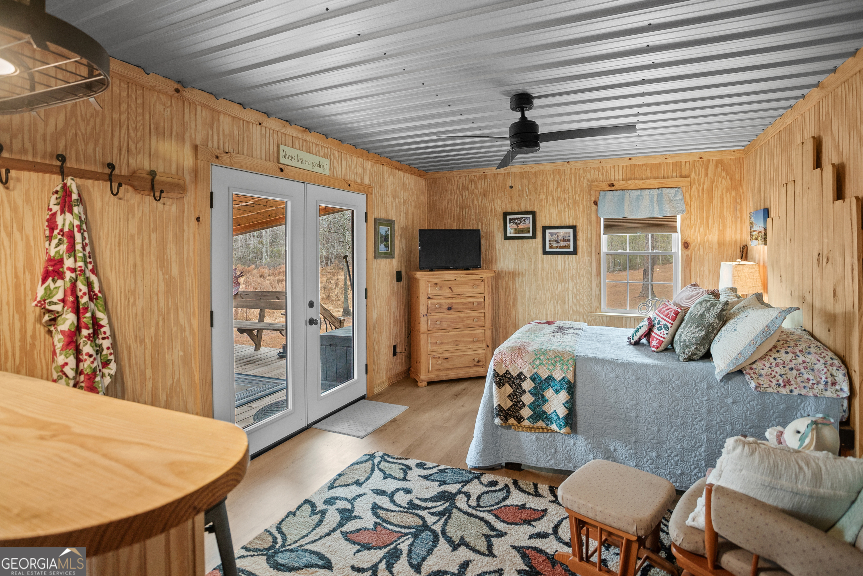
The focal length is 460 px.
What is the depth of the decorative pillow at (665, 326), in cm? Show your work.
Endpoints: (676, 305), (652, 350)
Real size ≈ 37.3 cm
Apparent size = √((676 - 652)² + (350 - 305)²) = 51 px
Depth = focal length × real size / apparent size = 460 × 37.3 / 51 = 336.4 cm
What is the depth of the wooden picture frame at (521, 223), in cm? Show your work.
Endpoints: (503, 225), (535, 225)
Real size ≈ 38.4 cm
Apparent size = 535 - 503 = 32 px
Depth = focal length × real size / apparent size = 460 × 38.4 / 32 = 552.0 cm
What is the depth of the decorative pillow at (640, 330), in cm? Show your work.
Endpoints: (651, 317), (629, 344)
Real size ≈ 26.6 cm
Apparent size = √((651 - 629)² + (344 - 317)²) = 35 px
Depth = focal length × real size / apparent size = 460 × 26.6 / 35 = 349.6 cm
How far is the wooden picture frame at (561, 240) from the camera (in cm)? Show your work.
Endpoints: (542, 240), (576, 240)
Real size ≈ 38.8 cm
Apparent size = 576 - 542 = 34 px
Depth = focal length × real size / apparent size = 460 × 38.8 / 34 = 524.9 cm
